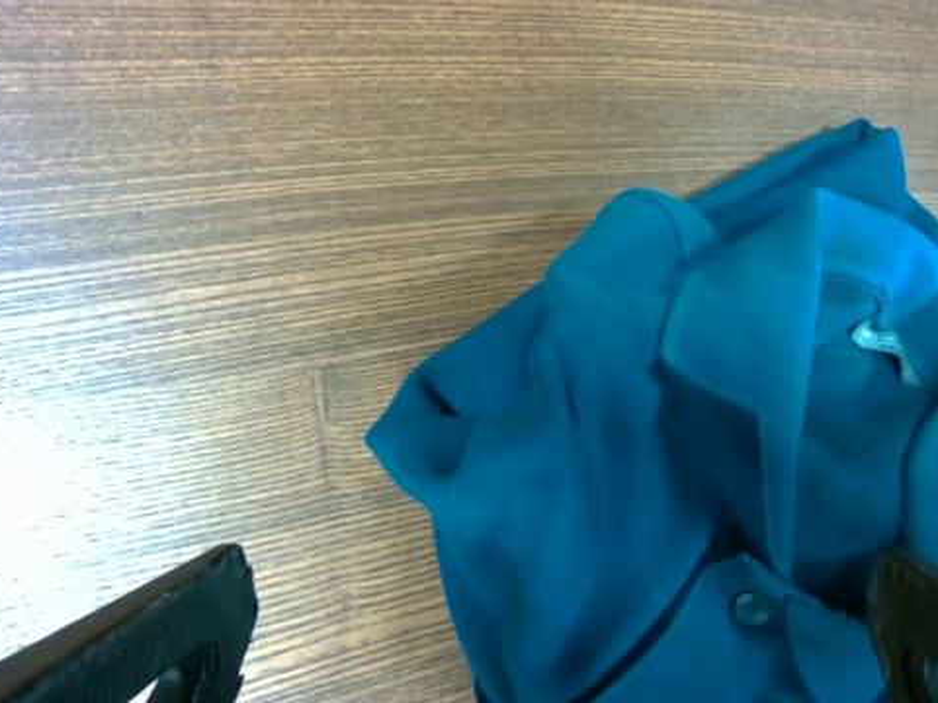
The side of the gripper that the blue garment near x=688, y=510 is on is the right.
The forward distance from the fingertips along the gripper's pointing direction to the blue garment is ten centimetres.
